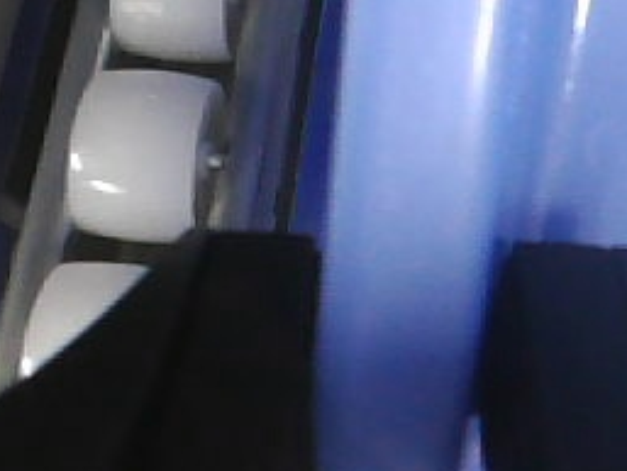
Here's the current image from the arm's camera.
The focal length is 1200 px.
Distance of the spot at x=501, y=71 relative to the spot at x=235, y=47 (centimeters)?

15.6

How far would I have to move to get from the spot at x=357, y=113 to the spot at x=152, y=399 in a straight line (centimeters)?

2.9

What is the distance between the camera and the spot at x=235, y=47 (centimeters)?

25.0

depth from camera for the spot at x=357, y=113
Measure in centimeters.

9.9

